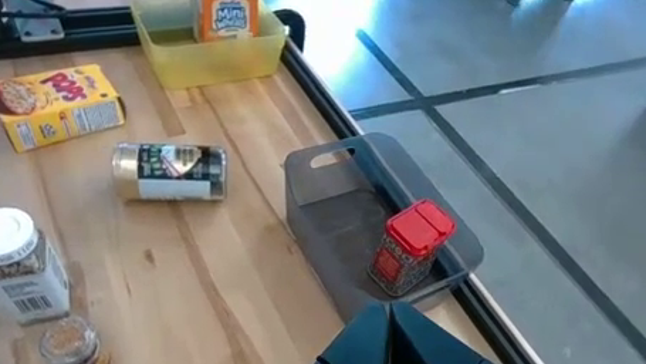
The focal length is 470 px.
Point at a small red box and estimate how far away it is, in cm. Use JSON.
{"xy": [422, 226], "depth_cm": 44.7}
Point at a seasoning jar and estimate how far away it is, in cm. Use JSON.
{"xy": [12, 252], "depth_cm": 32.9}
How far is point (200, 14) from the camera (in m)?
0.593
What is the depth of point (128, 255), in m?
0.464
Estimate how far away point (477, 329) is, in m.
0.492
